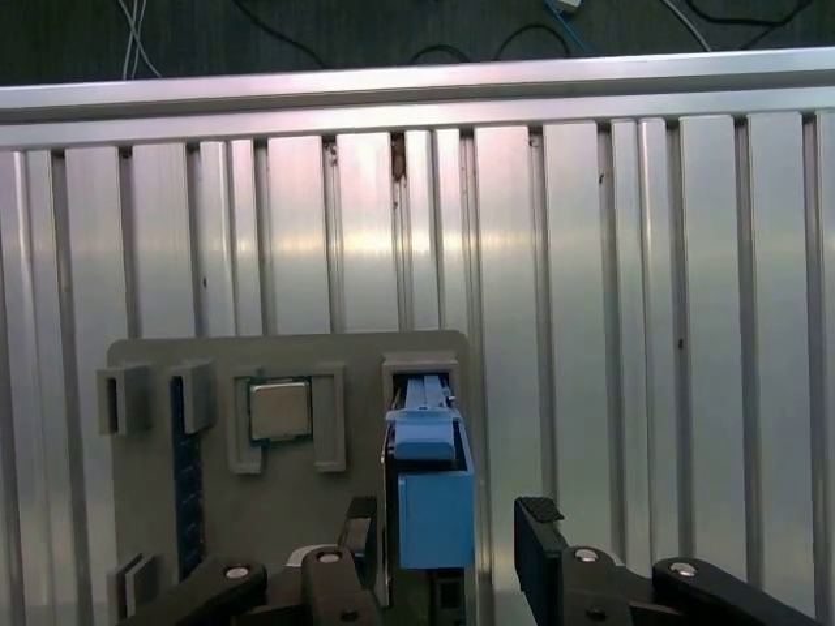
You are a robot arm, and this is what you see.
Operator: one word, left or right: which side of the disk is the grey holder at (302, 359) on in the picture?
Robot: Left
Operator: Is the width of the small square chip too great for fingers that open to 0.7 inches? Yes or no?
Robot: Yes
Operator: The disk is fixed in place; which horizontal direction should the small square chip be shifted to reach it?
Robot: Right
